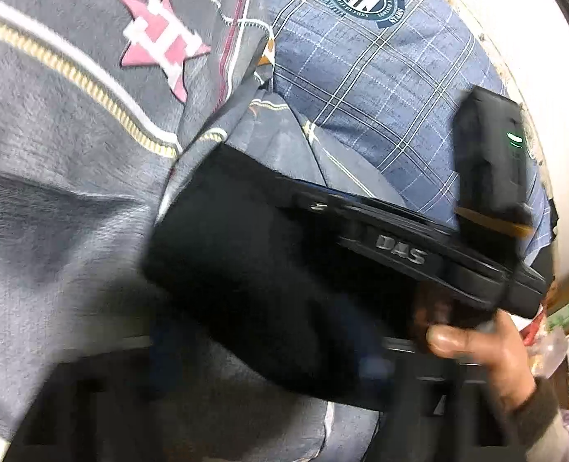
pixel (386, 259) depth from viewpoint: 94mm.
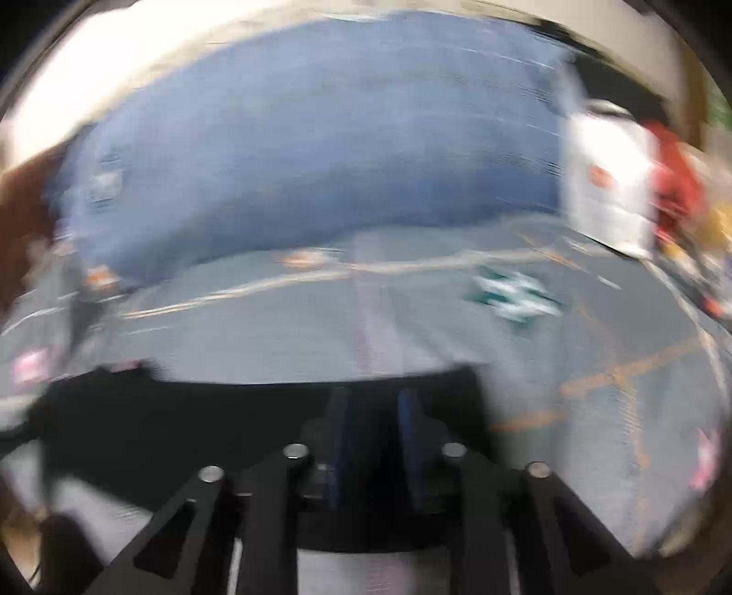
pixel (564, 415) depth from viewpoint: 180mm.
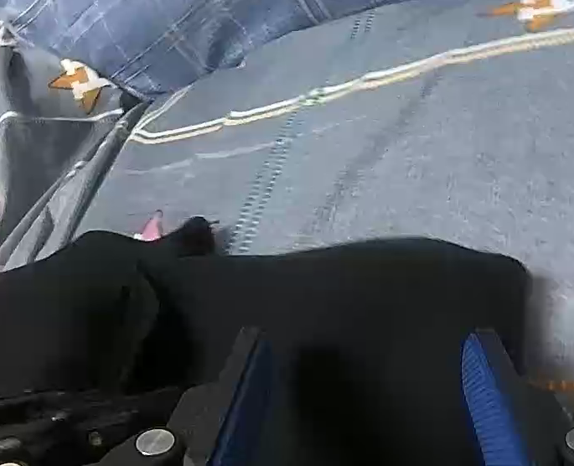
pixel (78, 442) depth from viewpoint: 140mm.
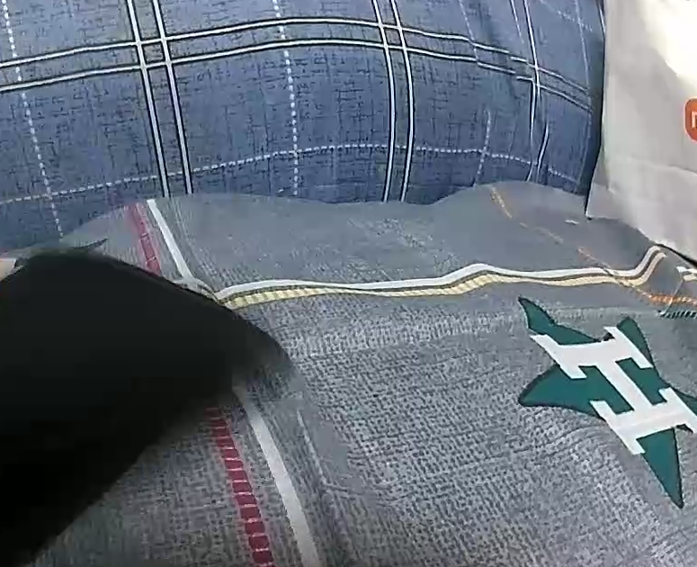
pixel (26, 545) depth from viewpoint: 100mm.
